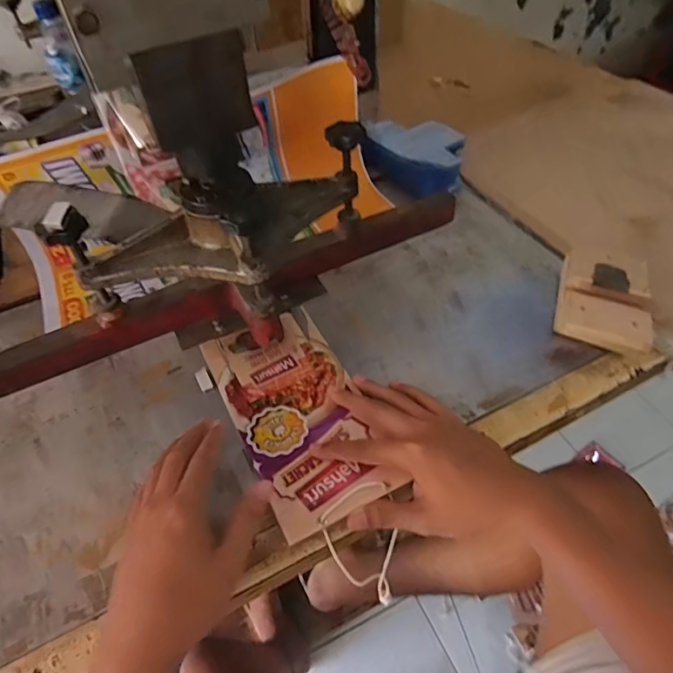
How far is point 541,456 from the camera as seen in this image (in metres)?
1.461

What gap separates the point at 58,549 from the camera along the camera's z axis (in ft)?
1.313

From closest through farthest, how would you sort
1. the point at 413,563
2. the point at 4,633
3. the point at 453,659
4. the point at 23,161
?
the point at 4,633 → the point at 23,161 → the point at 413,563 → the point at 453,659

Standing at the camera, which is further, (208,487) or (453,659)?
(453,659)

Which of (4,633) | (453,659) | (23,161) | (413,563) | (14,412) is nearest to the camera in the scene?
(4,633)

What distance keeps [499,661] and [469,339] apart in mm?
933

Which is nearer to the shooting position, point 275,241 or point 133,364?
point 275,241

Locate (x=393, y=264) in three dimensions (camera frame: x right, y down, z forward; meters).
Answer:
(0.072, -0.091, 0.615)

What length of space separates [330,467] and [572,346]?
281mm

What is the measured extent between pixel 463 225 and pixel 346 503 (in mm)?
414

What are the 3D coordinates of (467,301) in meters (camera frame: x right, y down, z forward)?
(0.150, -0.040, 0.563)

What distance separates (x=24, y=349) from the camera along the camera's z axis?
1.359 ft

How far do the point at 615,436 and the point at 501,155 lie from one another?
1.064m

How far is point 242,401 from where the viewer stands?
19.03 inches

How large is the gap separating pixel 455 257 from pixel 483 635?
3.134 ft

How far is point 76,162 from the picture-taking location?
0.587m

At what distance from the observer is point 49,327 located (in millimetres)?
570

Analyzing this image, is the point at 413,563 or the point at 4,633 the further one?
the point at 413,563

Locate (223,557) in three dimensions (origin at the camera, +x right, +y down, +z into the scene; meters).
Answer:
(-0.080, 0.157, 0.345)

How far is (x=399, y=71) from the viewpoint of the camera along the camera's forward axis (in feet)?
3.431

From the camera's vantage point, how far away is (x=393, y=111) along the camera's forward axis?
97.7 centimetres

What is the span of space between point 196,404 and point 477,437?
273 millimetres

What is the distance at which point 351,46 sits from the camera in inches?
22.82
